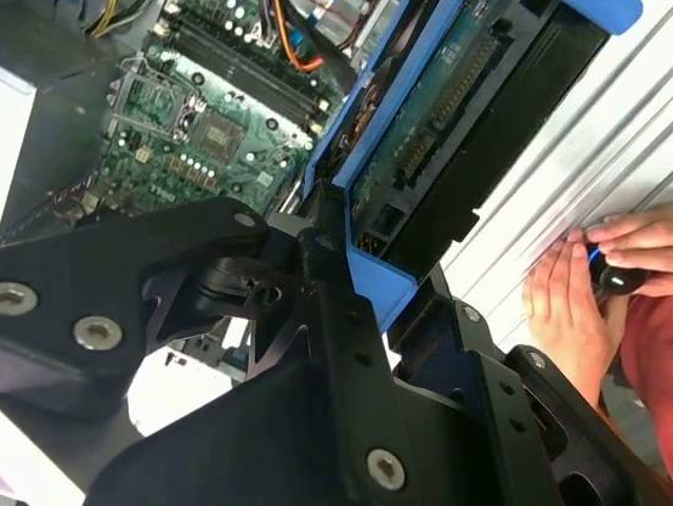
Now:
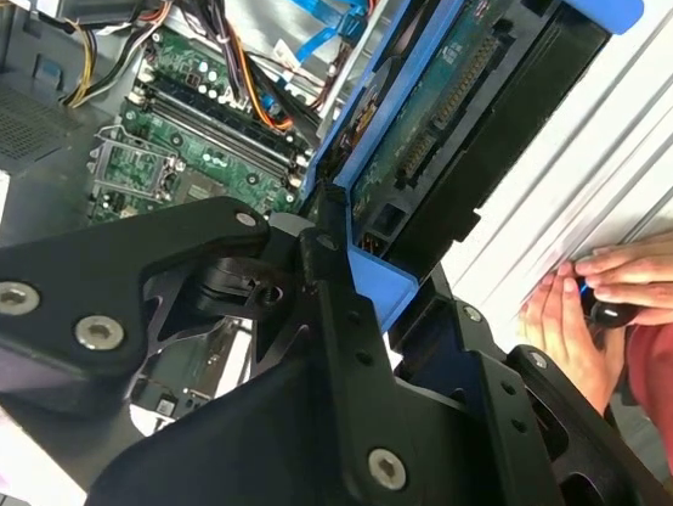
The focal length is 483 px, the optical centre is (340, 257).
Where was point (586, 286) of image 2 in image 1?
[597, 251]
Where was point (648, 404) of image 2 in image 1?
[639, 385]
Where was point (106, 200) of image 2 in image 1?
[122, 137]
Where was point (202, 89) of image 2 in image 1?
[228, 25]
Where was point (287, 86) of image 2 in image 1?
[316, 26]
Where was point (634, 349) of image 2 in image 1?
[630, 325]
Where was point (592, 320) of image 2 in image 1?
[599, 287]
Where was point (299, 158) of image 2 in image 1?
[322, 103]
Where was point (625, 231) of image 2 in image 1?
[637, 200]
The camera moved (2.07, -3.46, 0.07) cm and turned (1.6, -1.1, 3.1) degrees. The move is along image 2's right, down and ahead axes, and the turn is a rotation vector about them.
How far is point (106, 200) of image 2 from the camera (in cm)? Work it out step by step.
In image 1: (122, 137)
Lens distortion: small
Without the rotation = (122, 137) rotated by (-1.6, 1.1, -3.1) degrees = (129, 164)
Parallax in y = 164 - 200 = -36 px
Pixels from centre = 164 - 257 = -93 px
Depth = (focal length * move down - pixels from centre * move ahead) / parallax = (483 * (-3.46) - (-93) * 0.07) / (-36) = (-1671.18 - (-6.51)) / (-36) = -1664.67 / (-36) = 46.2 cm
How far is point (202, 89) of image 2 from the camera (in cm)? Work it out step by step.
In image 1: (228, 25)
Lens distortion: small
Without the rotation = (228, 25) rotated by (-1.6, 1.1, -3.1) degrees = (227, 48)
Parallax in y = 48 - 89 = -41 px
Pixels from centre = 48 - 257 = -209 px
Depth = (focal length * move down - pixels from centre * move ahead) / parallax = (483 * (-3.46) - (-209) * 0.07) / (-41) = (-1671.18 - (-14.63)) / (-41) = -1656.55 / (-41) = 40.4 cm
